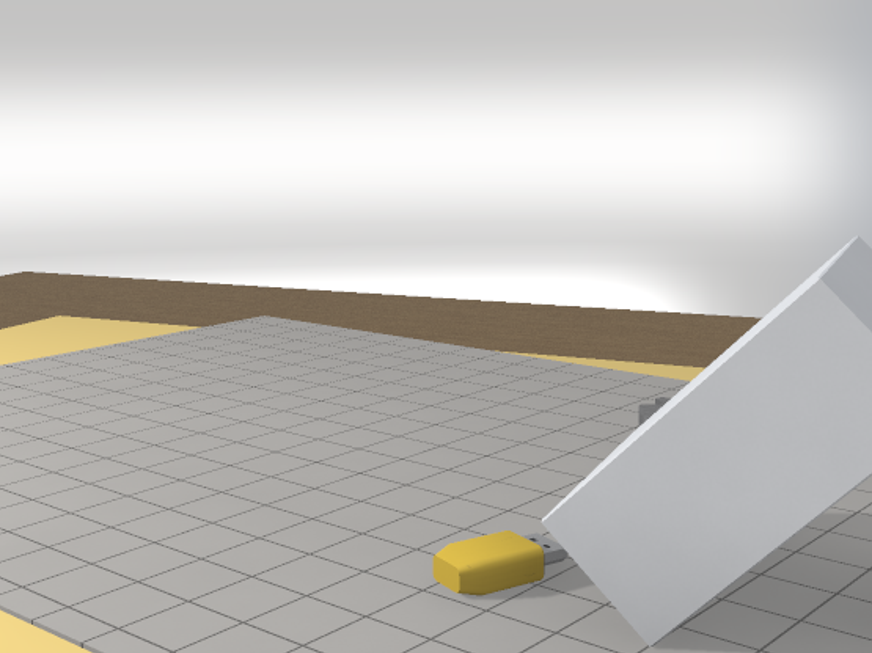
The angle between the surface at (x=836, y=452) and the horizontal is 90 deg.
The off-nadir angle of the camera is 79 deg.
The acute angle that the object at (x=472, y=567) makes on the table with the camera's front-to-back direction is 59 deg.
